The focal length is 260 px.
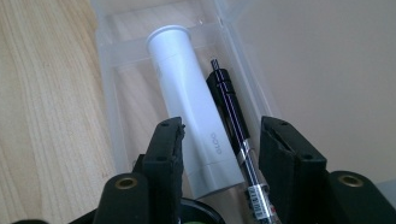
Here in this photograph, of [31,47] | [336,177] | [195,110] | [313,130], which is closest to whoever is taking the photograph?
[336,177]

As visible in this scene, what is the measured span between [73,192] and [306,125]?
13.1cm

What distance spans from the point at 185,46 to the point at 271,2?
0.079 meters

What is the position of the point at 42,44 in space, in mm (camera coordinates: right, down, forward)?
(-99, -43, 168)

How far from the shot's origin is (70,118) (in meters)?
0.149

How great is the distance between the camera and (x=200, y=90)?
0.131 meters

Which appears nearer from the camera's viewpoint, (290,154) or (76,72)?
(290,154)

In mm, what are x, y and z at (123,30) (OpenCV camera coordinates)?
(-49, -53, 173)

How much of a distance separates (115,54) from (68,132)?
55mm

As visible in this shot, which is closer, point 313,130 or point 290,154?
point 290,154

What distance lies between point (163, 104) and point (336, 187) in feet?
0.351

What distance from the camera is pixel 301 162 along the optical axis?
68 millimetres

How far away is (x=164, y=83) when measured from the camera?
13.9 centimetres

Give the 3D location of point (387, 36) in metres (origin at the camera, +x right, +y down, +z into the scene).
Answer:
(0.125, -0.049, 0.171)

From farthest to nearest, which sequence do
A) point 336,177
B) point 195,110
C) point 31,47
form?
point 31,47 > point 195,110 > point 336,177

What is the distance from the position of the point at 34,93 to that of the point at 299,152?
152 millimetres

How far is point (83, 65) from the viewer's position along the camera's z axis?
6.40 inches

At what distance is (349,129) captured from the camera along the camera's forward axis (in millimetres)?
147

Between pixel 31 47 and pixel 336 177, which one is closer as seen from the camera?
pixel 336 177

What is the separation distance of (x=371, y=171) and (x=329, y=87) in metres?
0.052

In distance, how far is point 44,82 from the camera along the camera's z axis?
15.8cm

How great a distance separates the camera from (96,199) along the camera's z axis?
13.2cm

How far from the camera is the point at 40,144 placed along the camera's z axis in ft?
0.470
